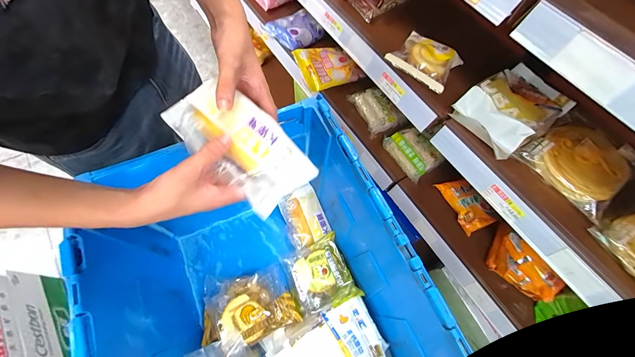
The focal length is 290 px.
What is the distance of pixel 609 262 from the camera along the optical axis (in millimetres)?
421

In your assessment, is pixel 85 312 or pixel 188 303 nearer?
pixel 85 312

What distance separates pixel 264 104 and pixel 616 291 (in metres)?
0.556

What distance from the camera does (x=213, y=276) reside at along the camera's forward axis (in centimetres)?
62.9

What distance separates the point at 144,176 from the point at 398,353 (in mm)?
528

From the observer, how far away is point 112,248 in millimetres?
431

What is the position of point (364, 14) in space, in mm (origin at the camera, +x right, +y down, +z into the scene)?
(102, -357, 627)

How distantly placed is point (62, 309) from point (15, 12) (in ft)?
3.758

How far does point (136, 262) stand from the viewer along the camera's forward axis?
1.550ft

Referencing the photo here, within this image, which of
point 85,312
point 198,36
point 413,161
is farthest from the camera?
point 198,36

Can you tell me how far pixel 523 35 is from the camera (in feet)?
1.091

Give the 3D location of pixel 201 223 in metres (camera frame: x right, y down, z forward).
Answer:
(-0.277, 0.108, 0.685)

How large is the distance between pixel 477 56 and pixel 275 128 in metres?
0.568

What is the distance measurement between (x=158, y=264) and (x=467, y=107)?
61.6cm

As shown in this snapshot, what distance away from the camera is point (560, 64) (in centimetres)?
32.4

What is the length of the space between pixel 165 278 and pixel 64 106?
1.149 feet

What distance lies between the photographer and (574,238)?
0.437 m

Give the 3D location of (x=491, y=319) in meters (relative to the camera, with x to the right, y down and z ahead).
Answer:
(0.406, 0.327, 0.670)

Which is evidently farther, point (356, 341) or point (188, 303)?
point (188, 303)

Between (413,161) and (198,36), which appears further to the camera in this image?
(198,36)

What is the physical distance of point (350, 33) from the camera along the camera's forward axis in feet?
1.998

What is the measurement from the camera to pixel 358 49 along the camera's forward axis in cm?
60.1

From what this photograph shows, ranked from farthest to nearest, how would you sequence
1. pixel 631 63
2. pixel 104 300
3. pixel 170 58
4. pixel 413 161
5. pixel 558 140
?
pixel 413 161 > pixel 170 58 > pixel 558 140 > pixel 104 300 > pixel 631 63
